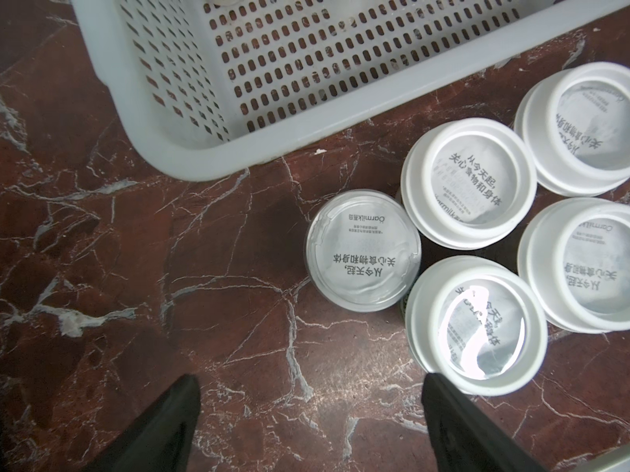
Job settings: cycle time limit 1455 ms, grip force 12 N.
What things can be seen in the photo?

White plastic basket, round lidded containers, dark gripper fingers

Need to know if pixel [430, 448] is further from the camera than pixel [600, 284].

Yes

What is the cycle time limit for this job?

1455 ms

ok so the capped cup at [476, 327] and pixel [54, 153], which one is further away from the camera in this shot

That would be pixel [54, 153].

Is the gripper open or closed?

The gripper is open, with a wide gap between its two fingers.

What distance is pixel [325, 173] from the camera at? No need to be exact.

The depth is 23 centimetres.

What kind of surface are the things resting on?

They are on a reddish-brown, marble-patterned surface with pale veins.

